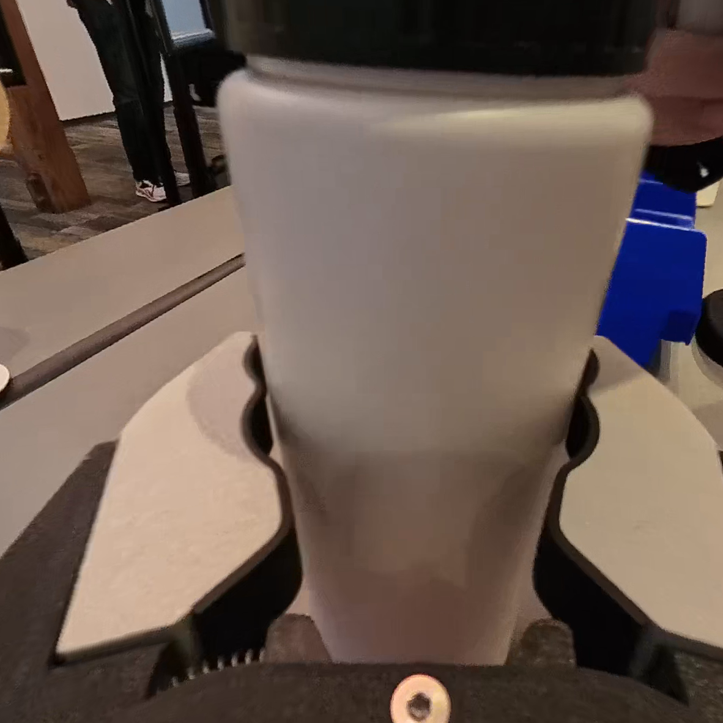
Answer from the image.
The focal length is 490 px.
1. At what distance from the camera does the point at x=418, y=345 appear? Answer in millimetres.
75
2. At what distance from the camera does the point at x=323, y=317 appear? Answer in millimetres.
79
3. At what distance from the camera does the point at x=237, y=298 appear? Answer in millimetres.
422
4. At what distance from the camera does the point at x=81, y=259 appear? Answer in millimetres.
495
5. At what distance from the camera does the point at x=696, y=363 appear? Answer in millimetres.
321
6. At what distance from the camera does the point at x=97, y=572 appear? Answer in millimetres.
71
